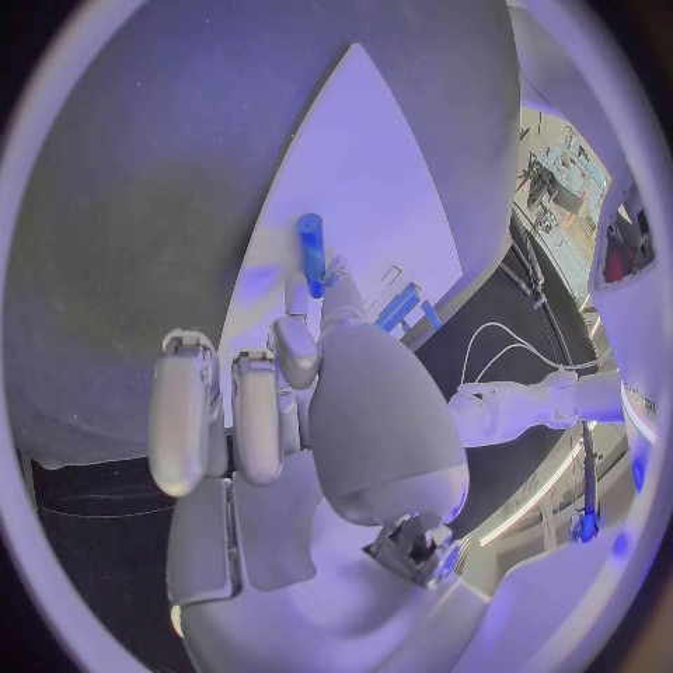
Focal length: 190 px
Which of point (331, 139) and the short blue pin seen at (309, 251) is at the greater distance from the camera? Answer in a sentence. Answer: That would be the short blue pin seen at (309, 251).
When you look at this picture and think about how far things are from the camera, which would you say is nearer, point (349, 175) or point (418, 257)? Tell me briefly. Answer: Point (349, 175).
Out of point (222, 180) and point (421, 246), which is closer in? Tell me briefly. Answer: Point (222, 180).
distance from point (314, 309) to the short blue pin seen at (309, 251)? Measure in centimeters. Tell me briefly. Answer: 7 centimetres or so.
